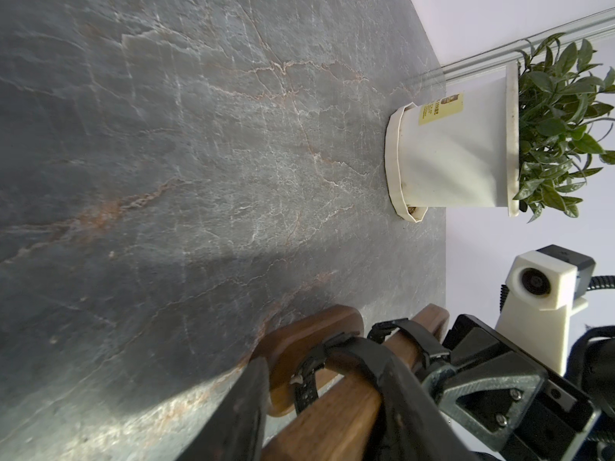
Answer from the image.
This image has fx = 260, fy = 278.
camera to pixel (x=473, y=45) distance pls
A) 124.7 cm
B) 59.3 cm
B
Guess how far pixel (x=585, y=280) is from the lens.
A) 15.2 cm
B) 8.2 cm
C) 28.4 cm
A
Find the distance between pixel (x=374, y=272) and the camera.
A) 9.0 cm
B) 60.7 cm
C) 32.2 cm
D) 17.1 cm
C
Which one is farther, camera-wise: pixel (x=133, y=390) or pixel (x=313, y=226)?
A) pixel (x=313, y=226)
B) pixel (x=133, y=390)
A
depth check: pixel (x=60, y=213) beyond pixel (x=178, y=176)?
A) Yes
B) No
B
